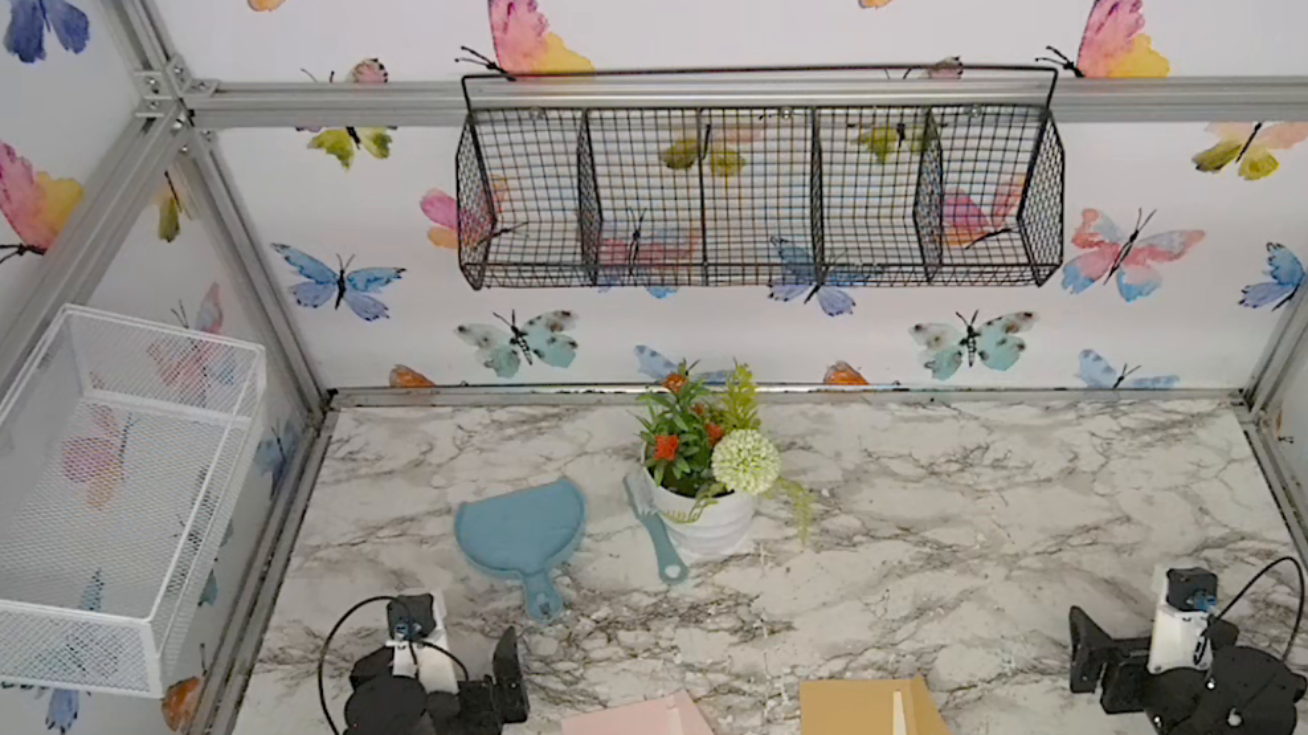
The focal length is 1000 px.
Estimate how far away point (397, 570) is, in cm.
107.9
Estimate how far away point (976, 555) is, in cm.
108.9
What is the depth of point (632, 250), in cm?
112.2
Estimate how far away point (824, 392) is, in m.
1.29
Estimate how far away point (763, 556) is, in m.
1.09
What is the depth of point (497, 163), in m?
0.98
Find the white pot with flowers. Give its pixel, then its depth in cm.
(702, 446), 98.8 cm
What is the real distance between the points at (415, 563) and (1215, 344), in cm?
97.4
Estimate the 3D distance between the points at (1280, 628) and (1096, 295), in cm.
41.9
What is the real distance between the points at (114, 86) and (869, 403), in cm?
84.8
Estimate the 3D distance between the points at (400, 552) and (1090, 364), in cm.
85.4
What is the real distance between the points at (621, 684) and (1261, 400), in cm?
86.8
